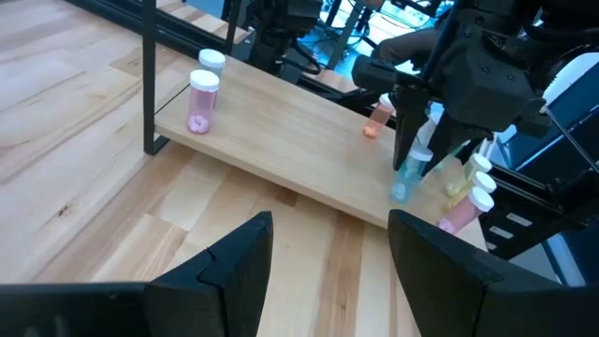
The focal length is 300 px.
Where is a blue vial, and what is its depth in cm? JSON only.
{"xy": [408, 179], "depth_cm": 32.9}
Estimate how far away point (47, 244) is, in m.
0.236
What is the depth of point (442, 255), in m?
0.071
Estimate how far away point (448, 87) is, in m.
0.242
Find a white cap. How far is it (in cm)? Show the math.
Pixel: (204, 80)
Endpoints: (190, 80), (219, 80)
Size in pixels = 219 - 190 = 29 px
True size ≈ 2.6 cm
Depth = focal length * true size / size in pixels = 300 * 2.6 / 29 = 26.9 cm
